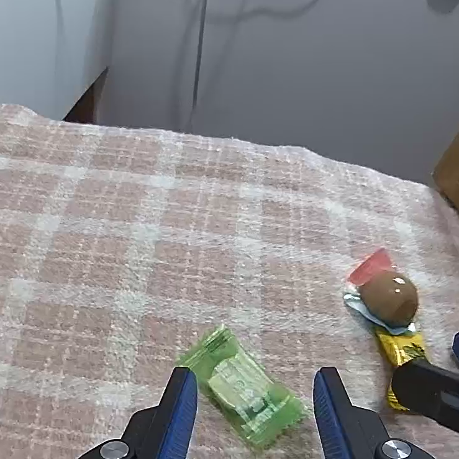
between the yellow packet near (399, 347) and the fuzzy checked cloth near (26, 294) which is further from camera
the yellow packet

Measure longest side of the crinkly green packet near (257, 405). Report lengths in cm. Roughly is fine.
5 cm

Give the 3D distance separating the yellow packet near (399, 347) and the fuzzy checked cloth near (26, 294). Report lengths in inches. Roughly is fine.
6 in

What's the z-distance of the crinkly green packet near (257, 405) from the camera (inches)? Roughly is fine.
5 in

